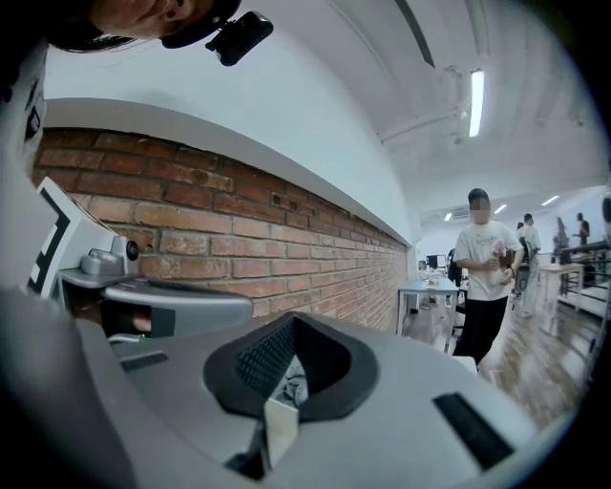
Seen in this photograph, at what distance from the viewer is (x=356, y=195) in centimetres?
61.3

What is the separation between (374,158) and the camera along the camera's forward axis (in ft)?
3.453

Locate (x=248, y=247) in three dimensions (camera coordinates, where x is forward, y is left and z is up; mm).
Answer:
(387, 148, -11)

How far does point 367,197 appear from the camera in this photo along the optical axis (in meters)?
0.711

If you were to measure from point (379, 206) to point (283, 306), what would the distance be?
845 mm

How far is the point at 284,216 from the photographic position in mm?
487

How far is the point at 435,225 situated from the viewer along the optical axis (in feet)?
10.004

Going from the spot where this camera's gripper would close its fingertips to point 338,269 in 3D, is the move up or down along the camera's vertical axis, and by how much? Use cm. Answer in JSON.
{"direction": "down", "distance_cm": 7.5}

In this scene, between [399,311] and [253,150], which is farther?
[399,311]

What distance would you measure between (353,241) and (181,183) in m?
0.831

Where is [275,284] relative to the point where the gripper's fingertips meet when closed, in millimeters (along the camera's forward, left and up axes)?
(327, 76, -72)

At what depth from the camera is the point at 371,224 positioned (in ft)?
3.617

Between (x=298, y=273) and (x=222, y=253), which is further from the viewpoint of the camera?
(x=298, y=273)

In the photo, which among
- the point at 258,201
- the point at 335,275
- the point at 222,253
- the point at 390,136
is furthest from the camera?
the point at 390,136

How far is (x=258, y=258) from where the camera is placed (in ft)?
1.338

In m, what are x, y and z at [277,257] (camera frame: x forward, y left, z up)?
(0.452, 0.079, -0.043)

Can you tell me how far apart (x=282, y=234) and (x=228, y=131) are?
32.5 centimetres

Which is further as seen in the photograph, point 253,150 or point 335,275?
point 335,275

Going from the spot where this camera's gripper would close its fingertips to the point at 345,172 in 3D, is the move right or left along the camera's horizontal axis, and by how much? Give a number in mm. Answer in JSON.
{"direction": "right", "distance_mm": 190}

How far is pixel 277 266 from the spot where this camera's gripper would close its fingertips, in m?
0.348

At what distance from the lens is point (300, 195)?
21.75 inches

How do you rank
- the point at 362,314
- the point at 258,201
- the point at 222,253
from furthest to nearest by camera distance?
the point at 362,314 > the point at 258,201 > the point at 222,253

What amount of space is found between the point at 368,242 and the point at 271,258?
82.7 cm

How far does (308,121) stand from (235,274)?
56.6 cm

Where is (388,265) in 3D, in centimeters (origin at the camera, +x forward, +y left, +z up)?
(136.4, -89.8, -22.2)

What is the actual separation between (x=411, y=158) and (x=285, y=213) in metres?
3.195

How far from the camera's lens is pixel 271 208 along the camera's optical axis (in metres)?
0.453
